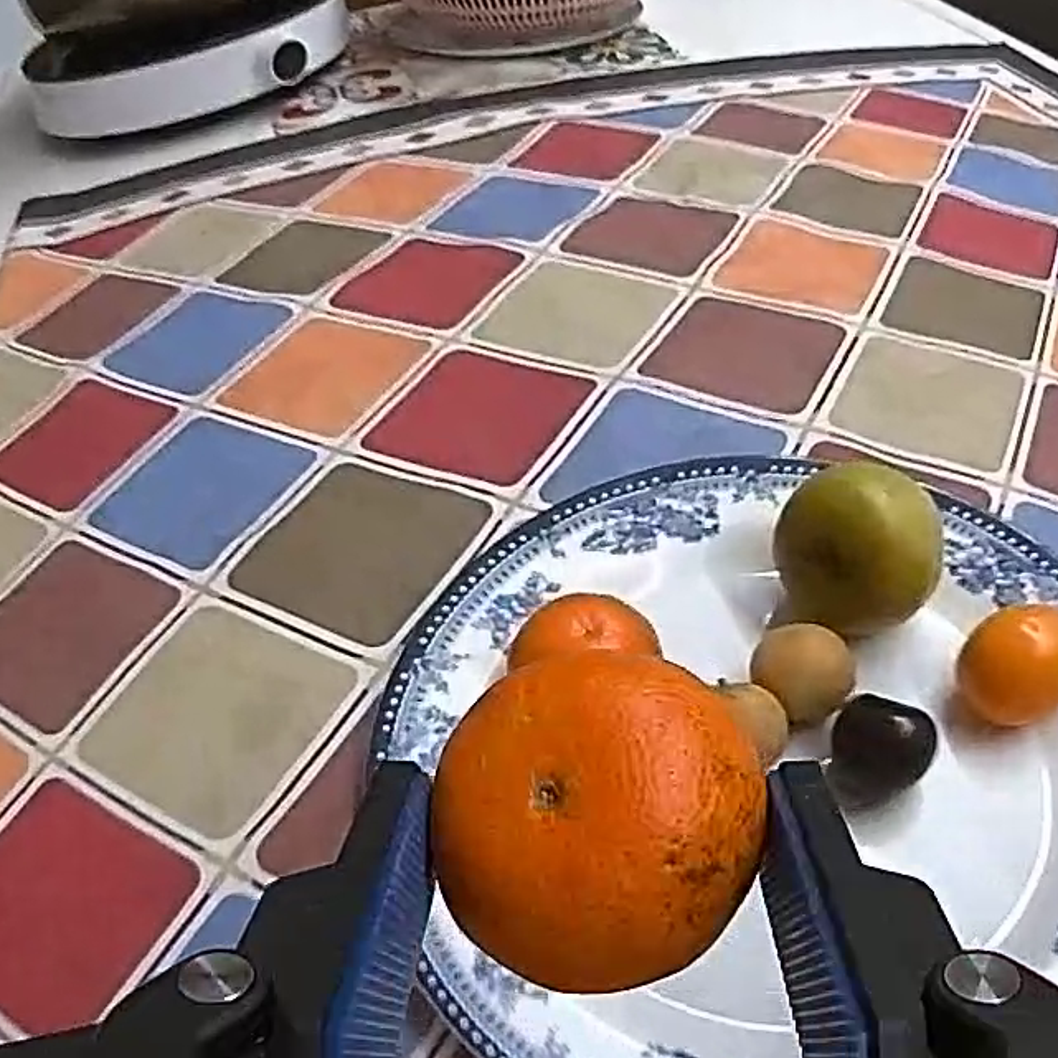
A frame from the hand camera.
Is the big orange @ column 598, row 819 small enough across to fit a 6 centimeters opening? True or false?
true
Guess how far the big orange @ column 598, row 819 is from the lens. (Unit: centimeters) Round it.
10
